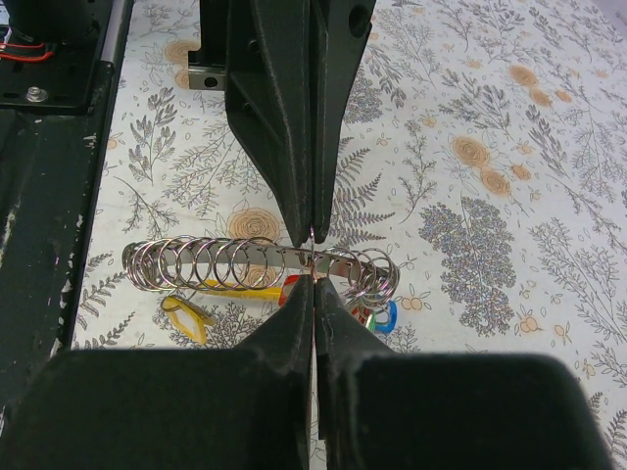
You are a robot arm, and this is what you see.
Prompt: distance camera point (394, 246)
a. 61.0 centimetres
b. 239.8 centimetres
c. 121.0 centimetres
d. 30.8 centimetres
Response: d. 30.8 centimetres

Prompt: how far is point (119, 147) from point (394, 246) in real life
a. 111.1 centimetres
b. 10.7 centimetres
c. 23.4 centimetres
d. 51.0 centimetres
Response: c. 23.4 centimetres

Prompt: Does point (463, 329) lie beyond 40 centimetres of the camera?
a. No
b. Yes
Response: a. No

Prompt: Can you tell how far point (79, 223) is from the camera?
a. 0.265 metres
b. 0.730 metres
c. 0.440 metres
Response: a. 0.265 metres

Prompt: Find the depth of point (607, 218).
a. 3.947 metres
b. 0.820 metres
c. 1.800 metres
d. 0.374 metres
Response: d. 0.374 metres

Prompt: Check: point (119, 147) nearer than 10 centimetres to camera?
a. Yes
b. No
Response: b. No

